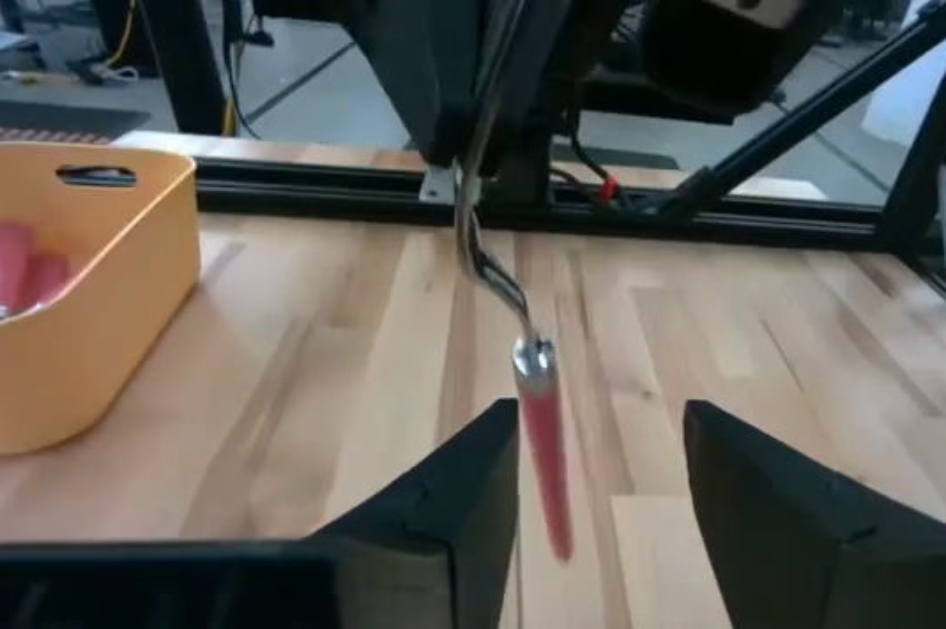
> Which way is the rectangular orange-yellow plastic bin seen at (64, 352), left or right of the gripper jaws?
left
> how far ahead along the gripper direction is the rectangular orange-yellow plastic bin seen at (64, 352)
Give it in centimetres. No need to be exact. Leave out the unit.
13
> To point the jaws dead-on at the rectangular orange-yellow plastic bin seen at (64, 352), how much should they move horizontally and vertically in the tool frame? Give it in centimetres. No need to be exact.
22 to the left and 4 down
